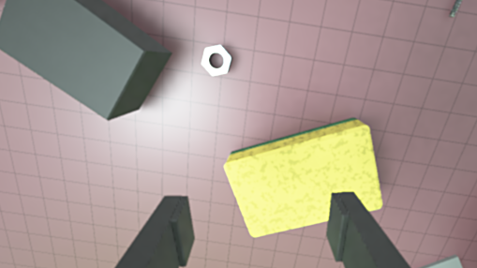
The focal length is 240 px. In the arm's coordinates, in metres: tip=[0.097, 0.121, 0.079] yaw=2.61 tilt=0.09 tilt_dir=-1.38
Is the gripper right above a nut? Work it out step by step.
Nut: at (209, 60)
Where the gripper would land: (264, 163)
Error right in the image ≈ -0.035 m
Error up in the image ≈ 0.062 m
Image right, in the arm's axes = (cos(yaw), sin(yaw)) = (cos(2.61), sin(2.61)) = (-0.862, 0.507)
Image up, in the arm's axes = (-sin(yaw), cos(yaw)) = (-0.507, -0.862)
Move = error right * image right + error up * image up = -0.035 * (-0.862, 0.507) + 0.062 * (-0.507, -0.862) = (-0.001, -0.071) m
Target = tip + move = (0.097, 0.121) + (-0.001, -0.071) = (0.096, 0.050) m
Length of the move = sqrt((-0.001)^2 + (-0.071)^2) = 0.071 m
Lined up (within 0.02 m)? 0.071 >= 0.02, so no
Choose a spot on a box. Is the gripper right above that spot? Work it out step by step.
Box: at (79, 44)
Where the gripper would land: (264, 163)
Error right in the image ≈ -0.094 m
Error up in the image ≈ 0.070 m
Image right, in the arm's axes = (cos(yaw), sin(yaw)) = (cos(2.61), sin(2.61)) = (-0.862, 0.507)
Image up, in the arm's axes = (-sin(yaw), cos(yaw)) = (-0.507, -0.862)
Move = error right * image right + error up * image up = -0.094 * (-0.862, 0.507) + 0.070 * (-0.507, -0.862) = (0.046, -0.108) m
Target = tip + move = (0.097, 0.121) + (0.046, -0.108) = (0.143, 0.013) m
Length of the move = sqrt(0.046^2 + (-0.108)^2) = 0.117 m
Lined up (within 0.02 m)? 0.117 >= 0.02, so no
